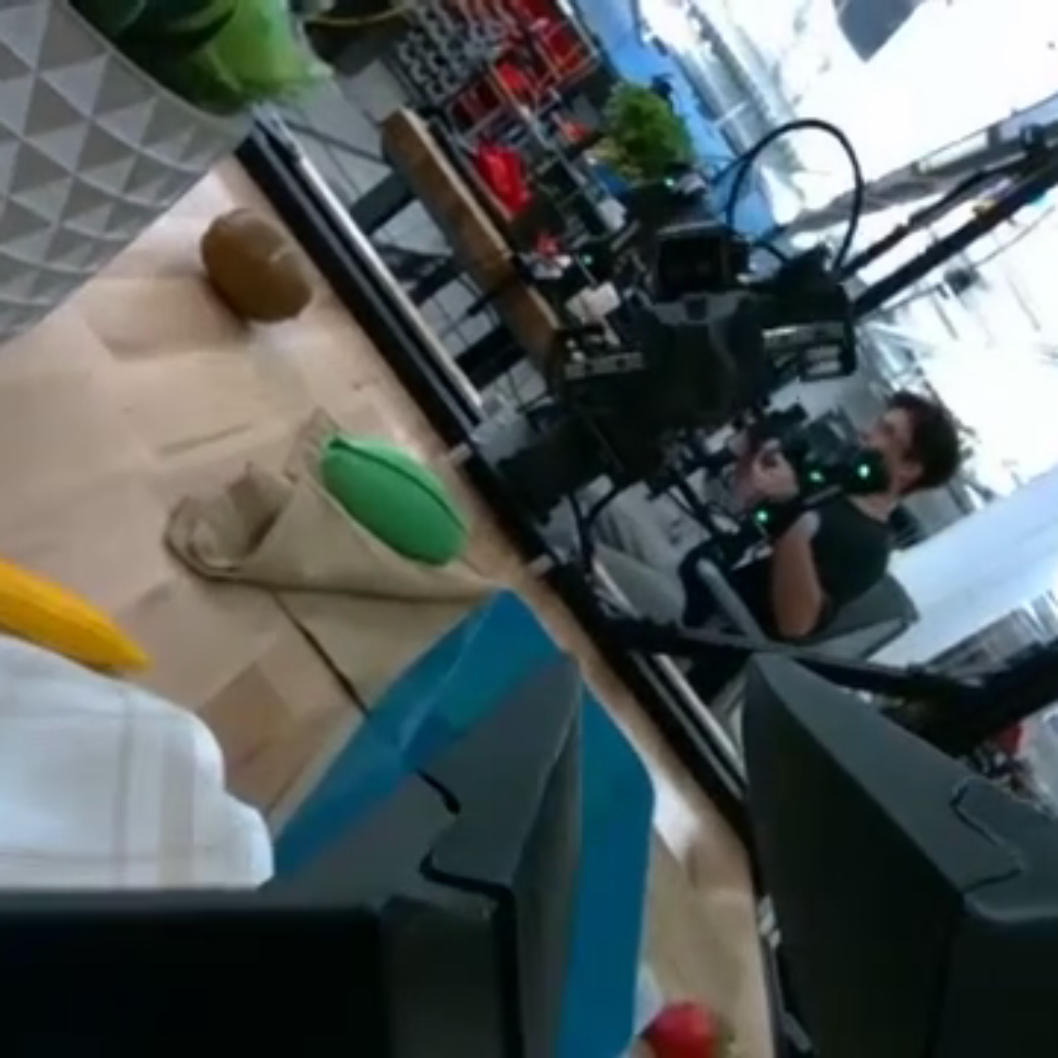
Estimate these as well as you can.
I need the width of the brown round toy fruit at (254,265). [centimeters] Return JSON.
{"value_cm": 4.7}

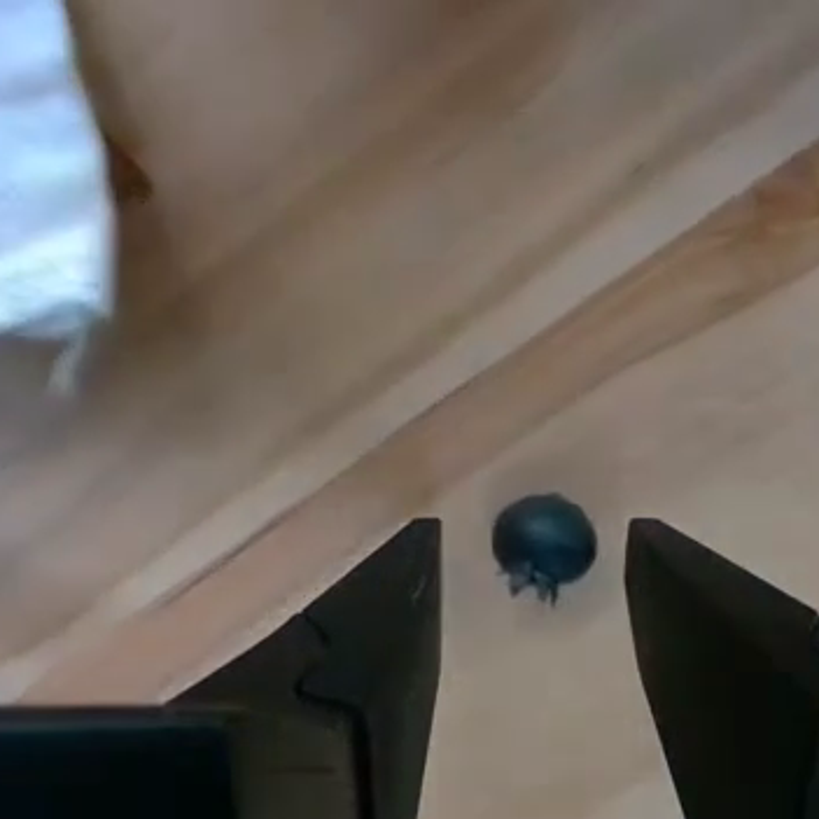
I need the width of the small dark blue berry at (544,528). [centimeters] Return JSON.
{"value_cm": 1.5}

